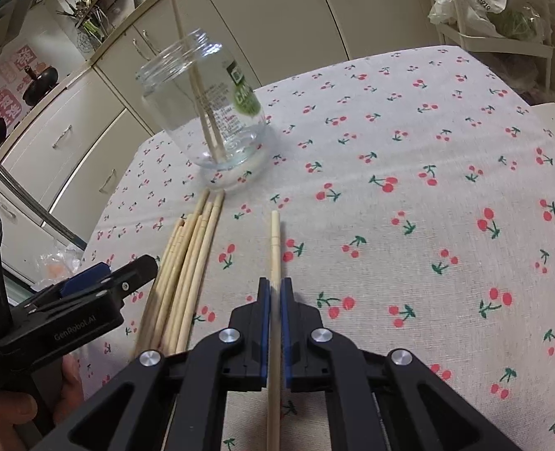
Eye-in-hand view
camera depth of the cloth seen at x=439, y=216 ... 115 millimetres
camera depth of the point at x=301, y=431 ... 85 millimetres
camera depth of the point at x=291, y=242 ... 149 millimetres
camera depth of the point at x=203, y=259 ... 168 millimetres
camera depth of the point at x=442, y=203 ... 118 millimetres
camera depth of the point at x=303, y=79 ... 268 millimetres
